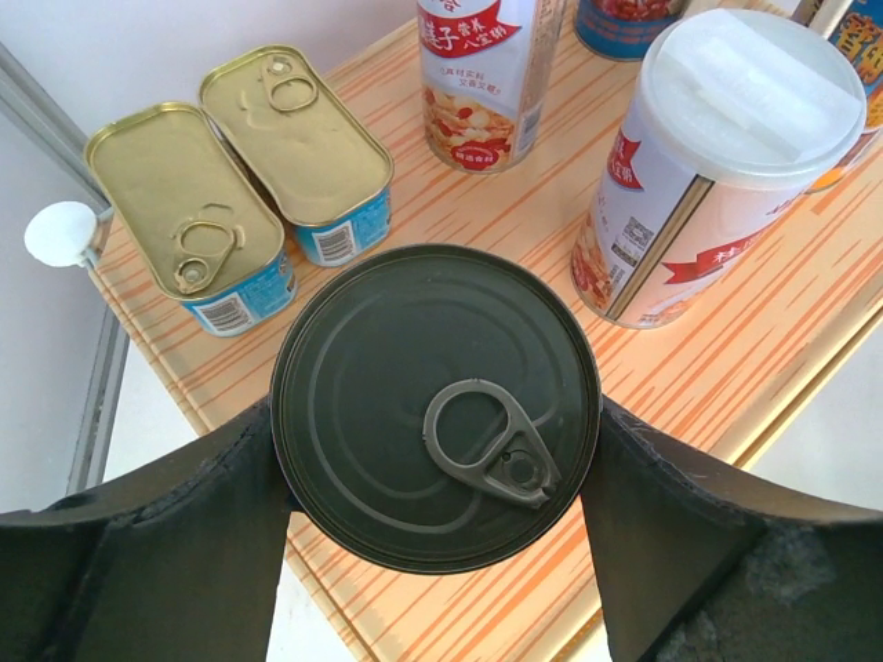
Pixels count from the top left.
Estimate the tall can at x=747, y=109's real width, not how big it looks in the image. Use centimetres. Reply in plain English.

Edge to edge, the tall can at x=747, y=109 spans 6.1 cm.

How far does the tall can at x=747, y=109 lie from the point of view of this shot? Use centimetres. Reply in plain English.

Measured from the camera, the tall can at x=747, y=109 is 15.6 cm away.

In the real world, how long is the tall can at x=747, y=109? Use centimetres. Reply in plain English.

The object referred to as the tall can at x=747, y=109 is roughly 12.5 cm long.

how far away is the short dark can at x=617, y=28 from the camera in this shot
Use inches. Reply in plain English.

The z-distance from the camera to the short dark can at x=617, y=28 is 12.0 in.

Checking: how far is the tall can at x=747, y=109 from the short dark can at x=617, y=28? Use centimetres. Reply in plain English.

The 3D distance between the tall can at x=747, y=109 and the short dark can at x=617, y=28 comes to 18.5 cm.

